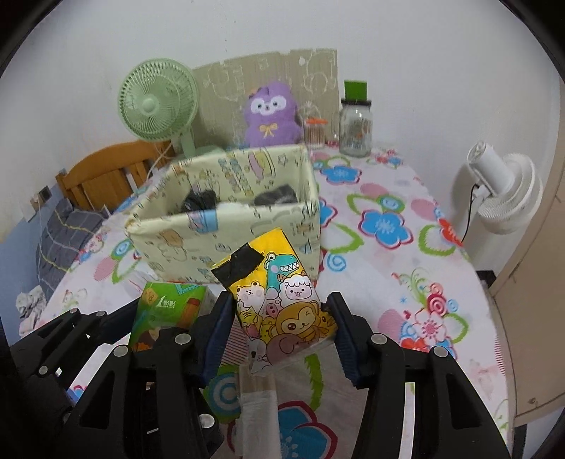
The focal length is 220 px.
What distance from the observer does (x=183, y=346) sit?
0.228 feet

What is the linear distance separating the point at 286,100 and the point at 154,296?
0.528 metres

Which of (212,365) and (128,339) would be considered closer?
(212,365)

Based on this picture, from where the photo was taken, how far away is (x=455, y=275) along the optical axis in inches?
8.04

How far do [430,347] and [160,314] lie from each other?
8.91 inches

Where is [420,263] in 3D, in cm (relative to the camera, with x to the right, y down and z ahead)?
(17.1, 2.7, 22.7)

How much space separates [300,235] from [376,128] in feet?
1.801

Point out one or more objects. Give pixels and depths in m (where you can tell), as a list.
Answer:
- flowery tablecloth (396, 254): 0.244 m
- glass jar (354, 132)
- white fan (501, 198)
- yellow tissue pack (282, 304): 0.103 m

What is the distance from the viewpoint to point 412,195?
33.7cm

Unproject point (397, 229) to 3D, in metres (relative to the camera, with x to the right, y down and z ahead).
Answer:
(0.165, -0.018, 0.275)

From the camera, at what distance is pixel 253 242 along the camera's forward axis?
0.431 ft

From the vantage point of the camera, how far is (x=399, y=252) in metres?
0.245

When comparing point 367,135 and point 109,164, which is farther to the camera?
point 109,164

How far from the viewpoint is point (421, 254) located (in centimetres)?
23.7

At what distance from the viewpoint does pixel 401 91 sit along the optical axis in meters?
0.435

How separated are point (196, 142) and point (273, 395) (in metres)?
0.728

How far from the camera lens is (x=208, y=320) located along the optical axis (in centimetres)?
8.8

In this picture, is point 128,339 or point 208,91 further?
point 208,91
